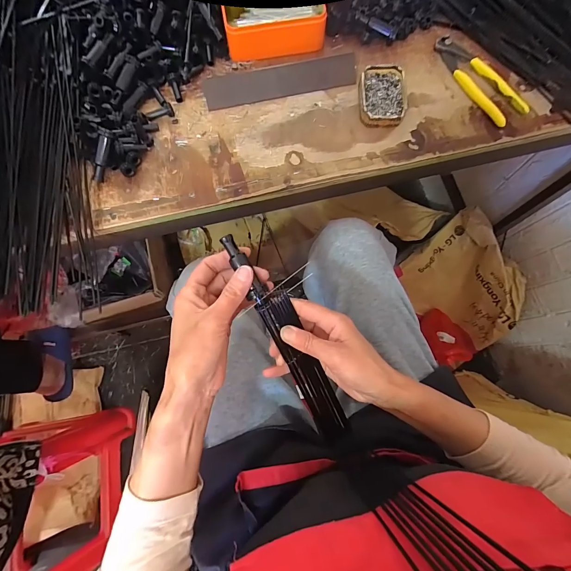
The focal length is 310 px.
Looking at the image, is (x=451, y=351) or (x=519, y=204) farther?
(x=451, y=351)

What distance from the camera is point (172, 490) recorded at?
28.4cm

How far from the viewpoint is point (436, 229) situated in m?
0.93

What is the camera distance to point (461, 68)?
17.72 inches

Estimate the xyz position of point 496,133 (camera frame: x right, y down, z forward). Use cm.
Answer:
(28.6, -20.5, 42.4)

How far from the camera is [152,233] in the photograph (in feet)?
1.49

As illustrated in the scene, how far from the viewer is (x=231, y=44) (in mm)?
457

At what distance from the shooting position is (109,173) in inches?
16.57

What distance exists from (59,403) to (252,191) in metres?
1.04

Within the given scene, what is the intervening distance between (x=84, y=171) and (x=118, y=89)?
12.1cm

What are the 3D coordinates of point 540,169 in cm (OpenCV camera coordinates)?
(58.0, -26.5, 71.2)

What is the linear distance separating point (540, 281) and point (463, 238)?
8.21 inches

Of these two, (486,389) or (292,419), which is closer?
(292,419)

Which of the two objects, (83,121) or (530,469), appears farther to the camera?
(83,121)

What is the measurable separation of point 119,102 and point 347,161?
319 millimetres

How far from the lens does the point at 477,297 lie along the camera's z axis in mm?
895

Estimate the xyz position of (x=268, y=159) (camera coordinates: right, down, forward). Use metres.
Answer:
(-0.023, -0.173, 0.428)

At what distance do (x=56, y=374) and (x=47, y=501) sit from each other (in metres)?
0.43

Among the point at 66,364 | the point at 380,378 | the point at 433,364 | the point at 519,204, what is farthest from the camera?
the point at 66,364

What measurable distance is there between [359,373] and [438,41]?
49.2cm

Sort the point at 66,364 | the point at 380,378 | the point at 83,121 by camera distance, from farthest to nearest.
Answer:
the point at 66,364 > the point at 83,121 > the point at 380,378

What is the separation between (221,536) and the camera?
39.9 centimetres

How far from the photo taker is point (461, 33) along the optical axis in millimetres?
467
